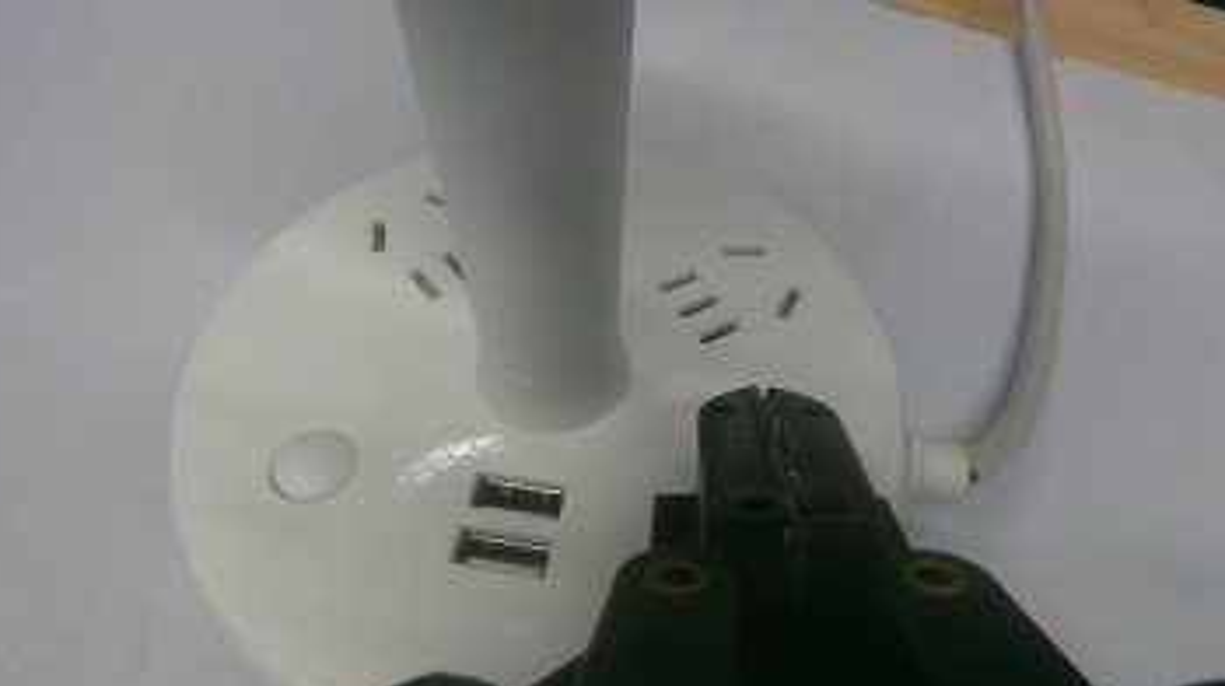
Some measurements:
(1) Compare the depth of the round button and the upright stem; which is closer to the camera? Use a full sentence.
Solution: Between the round button and the upright stem, the one closer to the camera is the upright stem.
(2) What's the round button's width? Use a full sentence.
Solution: From the image, the width of the round button is estimated at 1.2 cm.
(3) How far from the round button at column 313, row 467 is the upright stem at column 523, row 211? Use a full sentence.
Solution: The round button lies at a distance from the upright stem of about 5.5 cm.
